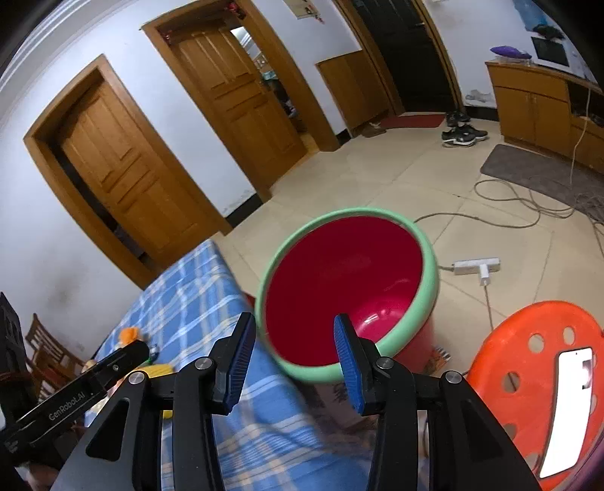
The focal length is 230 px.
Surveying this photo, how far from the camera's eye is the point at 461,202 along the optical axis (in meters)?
0.897

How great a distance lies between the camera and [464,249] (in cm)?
74.4

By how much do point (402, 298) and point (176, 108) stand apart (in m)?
1.878

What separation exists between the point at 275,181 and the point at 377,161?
1076 mm

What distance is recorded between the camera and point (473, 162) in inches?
40.27

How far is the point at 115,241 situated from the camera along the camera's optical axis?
1586 mm

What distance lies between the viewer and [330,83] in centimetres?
178.2

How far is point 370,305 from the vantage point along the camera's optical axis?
0.468 metres

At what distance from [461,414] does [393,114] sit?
2955 millimetres

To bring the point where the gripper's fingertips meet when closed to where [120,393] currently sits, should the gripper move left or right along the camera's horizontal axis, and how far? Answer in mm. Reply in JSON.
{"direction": "left", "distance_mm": 62}

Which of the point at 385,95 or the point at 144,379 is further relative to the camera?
the point at 385,95

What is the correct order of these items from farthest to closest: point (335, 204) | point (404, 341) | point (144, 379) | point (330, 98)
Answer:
point (330, 98) > point (335, 204) > point (404, 341) > point (144, 379)

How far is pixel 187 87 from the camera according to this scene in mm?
1283

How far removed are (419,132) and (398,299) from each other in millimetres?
1876

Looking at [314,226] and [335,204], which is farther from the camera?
[335,204]

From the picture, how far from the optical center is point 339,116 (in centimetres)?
201.9

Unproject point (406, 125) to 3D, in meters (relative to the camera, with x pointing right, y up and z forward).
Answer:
(1.061, 1.282, 1.817)

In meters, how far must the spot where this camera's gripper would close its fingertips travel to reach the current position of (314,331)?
0.301

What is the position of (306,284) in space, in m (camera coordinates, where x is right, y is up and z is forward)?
(0.016, -0.044, 0.393)

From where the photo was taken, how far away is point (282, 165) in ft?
7.467

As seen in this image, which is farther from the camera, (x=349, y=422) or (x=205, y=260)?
(x=205, y=260)

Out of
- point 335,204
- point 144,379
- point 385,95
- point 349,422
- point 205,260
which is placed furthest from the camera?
point 385,95

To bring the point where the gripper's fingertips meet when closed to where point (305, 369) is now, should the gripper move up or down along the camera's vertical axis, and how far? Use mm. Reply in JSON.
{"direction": "down", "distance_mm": 72}

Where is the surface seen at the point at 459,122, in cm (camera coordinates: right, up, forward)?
(135.6, 112.7, 134.2)

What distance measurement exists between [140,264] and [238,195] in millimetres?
1131

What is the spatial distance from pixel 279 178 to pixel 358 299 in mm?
2054

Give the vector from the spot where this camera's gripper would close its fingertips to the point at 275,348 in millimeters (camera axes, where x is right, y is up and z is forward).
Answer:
(-26, -71, 135)
